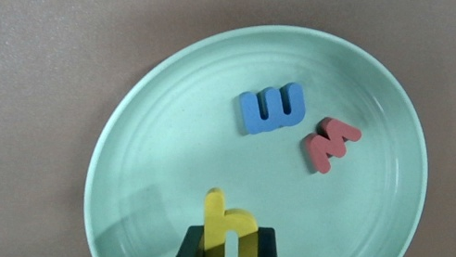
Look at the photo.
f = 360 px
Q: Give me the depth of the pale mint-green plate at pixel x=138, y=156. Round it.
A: about 8 in
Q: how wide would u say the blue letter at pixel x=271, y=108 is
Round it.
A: about 1 in
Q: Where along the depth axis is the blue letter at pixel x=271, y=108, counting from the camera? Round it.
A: about 8 in
